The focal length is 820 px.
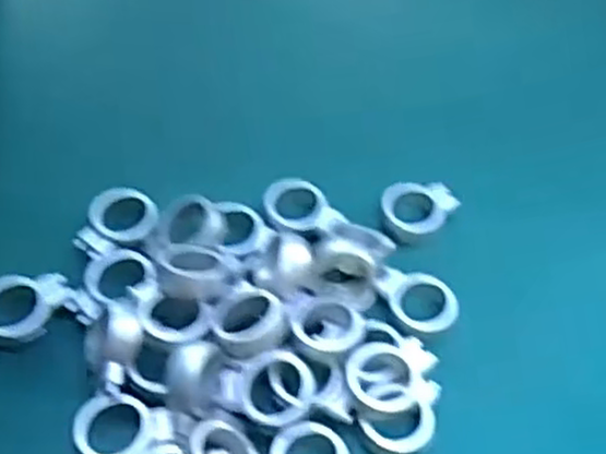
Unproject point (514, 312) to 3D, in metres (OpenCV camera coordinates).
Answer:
(0.090, 0.036, 0.345)

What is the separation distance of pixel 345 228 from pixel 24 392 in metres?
0.14

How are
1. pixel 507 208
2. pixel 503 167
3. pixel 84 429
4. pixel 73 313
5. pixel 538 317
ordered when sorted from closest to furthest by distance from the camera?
pixel 84 429
pixel 73 313
pixel 538 317
pixel 507 208
pixel 503 167

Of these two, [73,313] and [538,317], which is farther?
[538,317]

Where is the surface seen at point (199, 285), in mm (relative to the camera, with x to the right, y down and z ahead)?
(-38, 21, 302)

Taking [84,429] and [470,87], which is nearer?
[84,429]

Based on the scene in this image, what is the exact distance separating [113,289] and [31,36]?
19.2 cm

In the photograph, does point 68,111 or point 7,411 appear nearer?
point 7,411

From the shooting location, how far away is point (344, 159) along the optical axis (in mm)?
479

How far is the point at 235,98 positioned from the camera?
1.581ft

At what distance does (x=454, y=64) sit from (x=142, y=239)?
259 mm

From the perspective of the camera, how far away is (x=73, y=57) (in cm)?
45.1

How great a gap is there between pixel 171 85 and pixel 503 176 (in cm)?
19.2

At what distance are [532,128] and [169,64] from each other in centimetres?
21.6

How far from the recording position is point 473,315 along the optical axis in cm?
34.1

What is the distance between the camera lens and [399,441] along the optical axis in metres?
0.28

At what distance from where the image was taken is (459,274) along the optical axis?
1.171ft

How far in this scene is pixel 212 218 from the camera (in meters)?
0.33

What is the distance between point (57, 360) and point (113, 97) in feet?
0.60

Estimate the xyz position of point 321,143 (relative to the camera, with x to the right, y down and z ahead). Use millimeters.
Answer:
(11, -50, 486)

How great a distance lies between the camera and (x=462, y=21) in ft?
1.70

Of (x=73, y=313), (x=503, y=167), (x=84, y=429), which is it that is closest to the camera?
(x=84, y=429)

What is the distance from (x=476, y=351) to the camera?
0.33 metres
